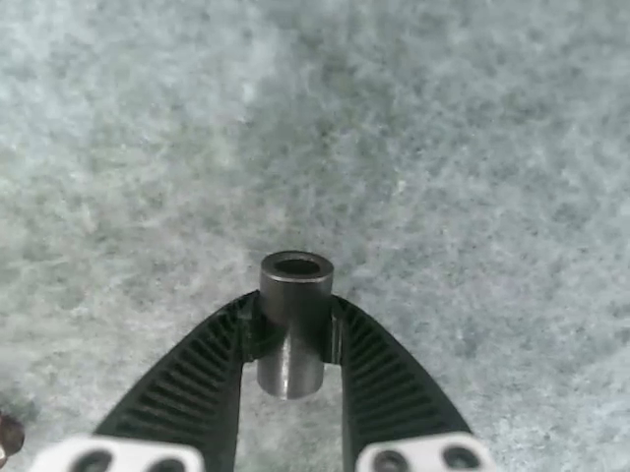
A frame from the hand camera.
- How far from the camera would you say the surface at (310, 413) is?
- 14.9 cm.
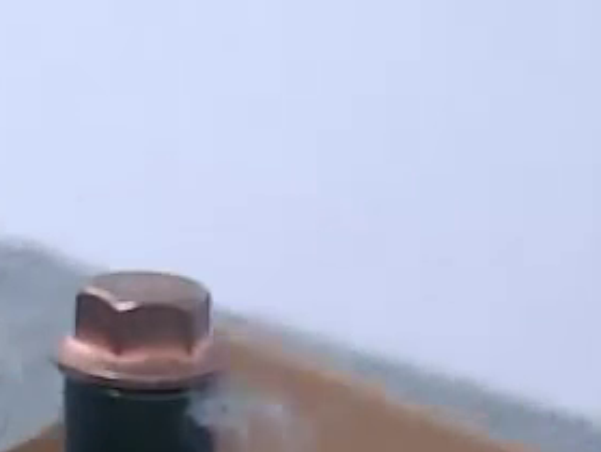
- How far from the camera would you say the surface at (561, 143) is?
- 41.7 cm.
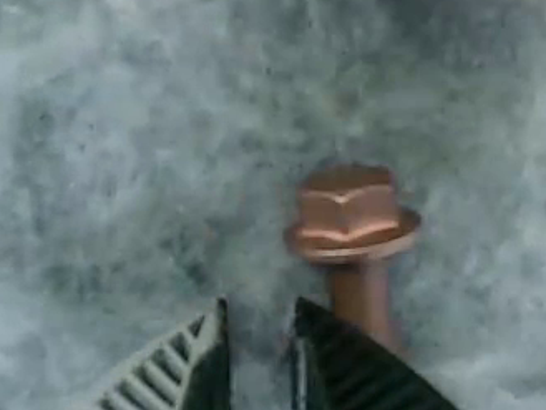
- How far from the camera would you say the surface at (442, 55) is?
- 12.2 cm.
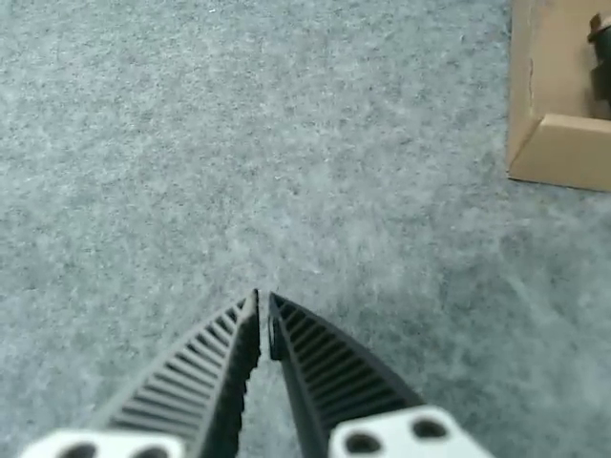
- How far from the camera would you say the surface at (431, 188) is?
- 18.7 cm.
